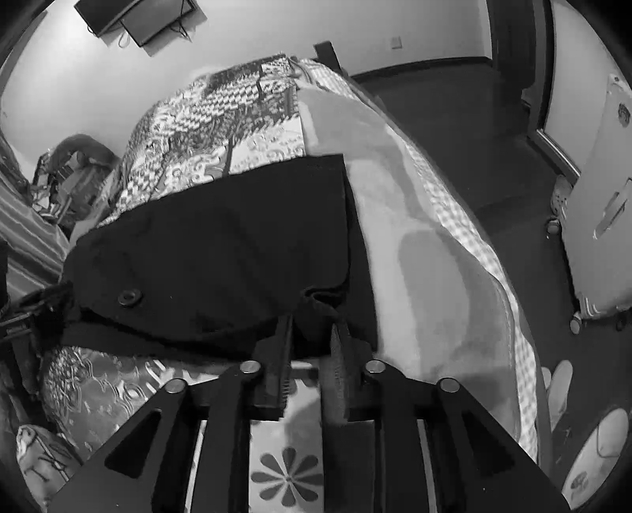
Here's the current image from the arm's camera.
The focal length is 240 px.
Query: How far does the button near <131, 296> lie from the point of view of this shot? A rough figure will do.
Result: 16 centimetres
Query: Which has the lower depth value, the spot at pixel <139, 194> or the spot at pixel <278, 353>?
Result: the spot at pixel <278, 353>
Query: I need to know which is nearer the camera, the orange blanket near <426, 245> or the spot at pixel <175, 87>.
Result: the orange blanket near <426, 245>
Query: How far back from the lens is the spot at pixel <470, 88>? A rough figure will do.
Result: 95 centimetres
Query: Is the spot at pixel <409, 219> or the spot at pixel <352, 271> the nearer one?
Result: the spot at pixel <352, 271>
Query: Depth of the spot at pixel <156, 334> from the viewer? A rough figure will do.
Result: 13 centimetres
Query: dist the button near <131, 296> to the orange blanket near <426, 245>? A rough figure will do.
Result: 23 centimetres
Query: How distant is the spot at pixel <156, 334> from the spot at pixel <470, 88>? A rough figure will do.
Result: 176 centimetres
